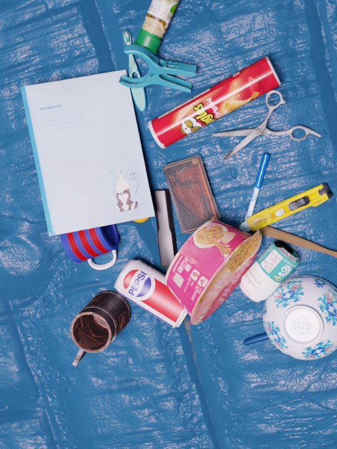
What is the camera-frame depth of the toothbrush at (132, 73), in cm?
95.4
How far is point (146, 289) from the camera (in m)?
0.966
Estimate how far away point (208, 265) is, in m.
0.886
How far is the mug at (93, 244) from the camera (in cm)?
101.4
